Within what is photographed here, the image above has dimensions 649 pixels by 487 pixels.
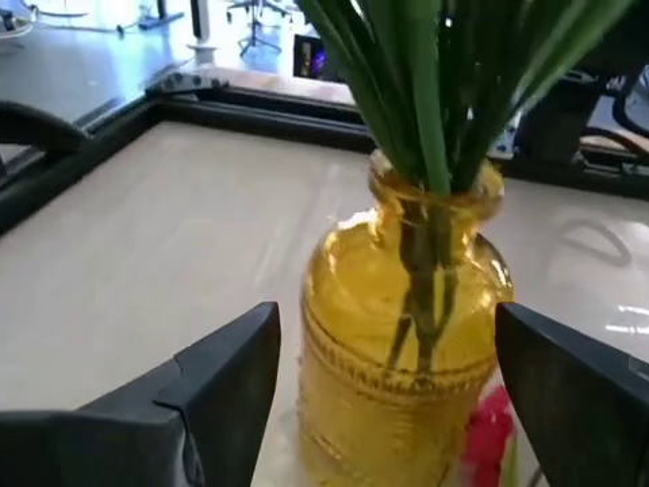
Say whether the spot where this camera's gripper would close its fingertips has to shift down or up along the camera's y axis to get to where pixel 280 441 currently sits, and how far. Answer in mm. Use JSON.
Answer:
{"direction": "down", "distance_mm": 61}

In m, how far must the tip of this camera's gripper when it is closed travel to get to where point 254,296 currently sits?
0.146

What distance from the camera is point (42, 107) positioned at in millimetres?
2313

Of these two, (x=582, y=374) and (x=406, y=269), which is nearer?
(x=582, y=374)

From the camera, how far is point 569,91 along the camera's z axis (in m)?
0.344

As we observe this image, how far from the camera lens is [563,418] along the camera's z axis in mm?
75

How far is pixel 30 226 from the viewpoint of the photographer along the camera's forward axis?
0.911ft

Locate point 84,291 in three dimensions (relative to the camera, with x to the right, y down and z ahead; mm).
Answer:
(-128, 26, 239)

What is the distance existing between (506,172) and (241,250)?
0.792 feet

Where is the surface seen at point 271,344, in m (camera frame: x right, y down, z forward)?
(-0.012, 0.022, 0.098)

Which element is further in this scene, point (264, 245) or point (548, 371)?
point (264, 245)

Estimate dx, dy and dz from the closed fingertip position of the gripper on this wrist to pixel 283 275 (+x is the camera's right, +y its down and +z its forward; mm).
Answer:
(-40, -1, 151)

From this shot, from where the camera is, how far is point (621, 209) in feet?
1.149

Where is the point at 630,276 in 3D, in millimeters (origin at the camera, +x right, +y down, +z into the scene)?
(205, 22, 281)

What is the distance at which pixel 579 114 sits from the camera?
35.1 centimetres

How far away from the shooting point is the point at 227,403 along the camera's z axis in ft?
0.243

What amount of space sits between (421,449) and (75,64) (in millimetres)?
3370

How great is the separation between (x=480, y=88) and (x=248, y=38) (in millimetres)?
3677

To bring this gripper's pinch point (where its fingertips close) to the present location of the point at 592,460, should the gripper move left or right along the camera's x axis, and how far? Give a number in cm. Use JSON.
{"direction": "right", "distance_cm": 2.8}

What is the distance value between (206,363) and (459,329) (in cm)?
5.6

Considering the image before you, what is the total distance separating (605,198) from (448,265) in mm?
343

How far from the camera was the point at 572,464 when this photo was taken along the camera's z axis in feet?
0.241

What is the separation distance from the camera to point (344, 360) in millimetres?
106

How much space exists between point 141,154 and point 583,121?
364 millimetres

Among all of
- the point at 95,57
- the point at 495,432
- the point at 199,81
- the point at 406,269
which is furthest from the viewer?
the point at 95,57

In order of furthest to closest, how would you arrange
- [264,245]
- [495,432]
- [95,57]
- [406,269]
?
[95,57] → [264,245] → [495,432] → [406,269]

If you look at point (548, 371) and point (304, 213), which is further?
point (304, 213)
